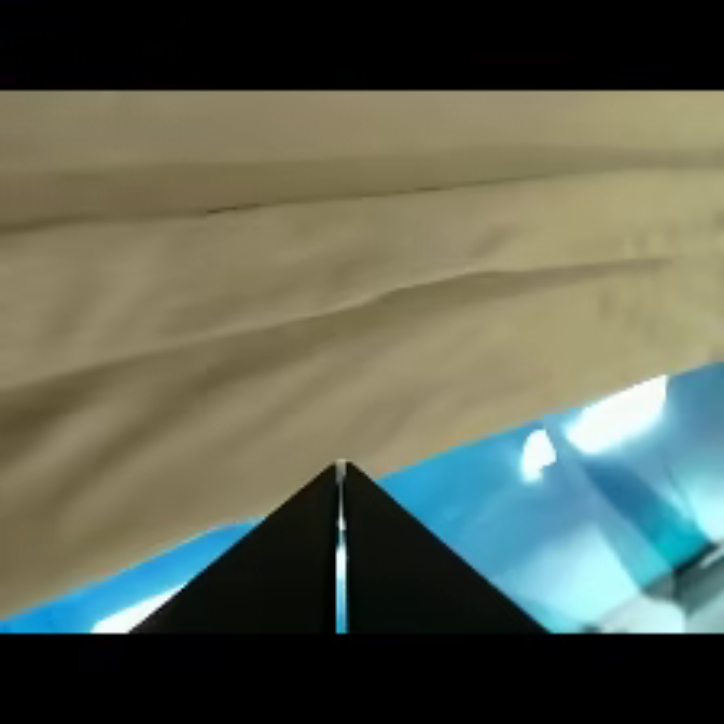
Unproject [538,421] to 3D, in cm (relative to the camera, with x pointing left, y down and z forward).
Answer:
(-10.0, 2.4, 38.8)

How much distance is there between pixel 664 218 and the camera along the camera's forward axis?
0.383 m

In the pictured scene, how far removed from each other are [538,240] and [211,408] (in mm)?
162

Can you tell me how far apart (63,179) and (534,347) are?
22.8cm

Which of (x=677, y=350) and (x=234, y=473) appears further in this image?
(x=677, y=350)

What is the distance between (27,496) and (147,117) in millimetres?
125

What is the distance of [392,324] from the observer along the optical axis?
12.30 inches

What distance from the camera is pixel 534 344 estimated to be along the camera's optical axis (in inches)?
14.37

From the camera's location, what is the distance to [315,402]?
305 mm

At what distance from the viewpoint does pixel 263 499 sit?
30.8 cm

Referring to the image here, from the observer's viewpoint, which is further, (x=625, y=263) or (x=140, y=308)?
(x=625, y=263)

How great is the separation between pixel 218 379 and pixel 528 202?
153 mm

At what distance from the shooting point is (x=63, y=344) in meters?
0.240

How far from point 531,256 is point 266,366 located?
0.134 m

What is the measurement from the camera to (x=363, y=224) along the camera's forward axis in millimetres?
286

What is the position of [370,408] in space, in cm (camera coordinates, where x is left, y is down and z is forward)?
(-1.3, 1.4, 32.2)

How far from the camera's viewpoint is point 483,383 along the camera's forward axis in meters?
0.355

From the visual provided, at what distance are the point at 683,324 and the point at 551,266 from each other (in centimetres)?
12.3

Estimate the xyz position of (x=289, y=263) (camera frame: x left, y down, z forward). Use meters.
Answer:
(0.017, -0.039, 0.275)

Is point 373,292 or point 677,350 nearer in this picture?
point 373,292

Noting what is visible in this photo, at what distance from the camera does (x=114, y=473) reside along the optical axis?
0.266 meters
